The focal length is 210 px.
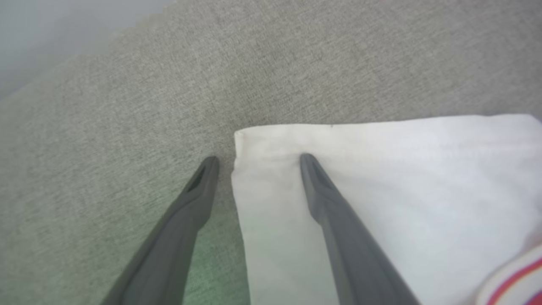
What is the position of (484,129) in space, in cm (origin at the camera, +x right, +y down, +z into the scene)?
(9.9, -0.7, 9.1)

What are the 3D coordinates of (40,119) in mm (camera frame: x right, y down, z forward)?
(-139, -16, 118)

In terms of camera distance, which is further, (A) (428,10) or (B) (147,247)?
(A) (428,10)

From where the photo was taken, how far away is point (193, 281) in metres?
0.091

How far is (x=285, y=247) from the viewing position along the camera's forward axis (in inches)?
3.68

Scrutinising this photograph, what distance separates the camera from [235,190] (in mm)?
99

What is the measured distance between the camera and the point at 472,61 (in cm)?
9.7

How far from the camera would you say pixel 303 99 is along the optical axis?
101mm

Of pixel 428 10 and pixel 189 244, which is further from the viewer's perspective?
pixel 428 10

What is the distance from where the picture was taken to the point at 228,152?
100 mm

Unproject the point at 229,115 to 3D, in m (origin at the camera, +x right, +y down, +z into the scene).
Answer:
(-0.020, -0.015, 0.103)

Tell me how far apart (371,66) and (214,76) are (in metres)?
0.080

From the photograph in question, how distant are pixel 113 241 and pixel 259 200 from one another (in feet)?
0.242

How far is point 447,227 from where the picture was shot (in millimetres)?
86

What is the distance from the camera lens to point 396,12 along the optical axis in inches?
4.18

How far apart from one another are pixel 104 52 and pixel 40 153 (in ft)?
0.230

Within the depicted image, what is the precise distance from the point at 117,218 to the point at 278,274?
0.082 m

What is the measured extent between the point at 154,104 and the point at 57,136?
0.205ft

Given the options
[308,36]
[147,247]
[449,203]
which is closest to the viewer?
[147,247]

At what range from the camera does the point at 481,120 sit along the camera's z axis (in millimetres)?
92

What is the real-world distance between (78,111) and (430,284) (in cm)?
19.8

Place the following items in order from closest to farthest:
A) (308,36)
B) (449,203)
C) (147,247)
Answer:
(147,247)
(449,203)
(308,36)

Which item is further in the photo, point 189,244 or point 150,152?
point 150,152
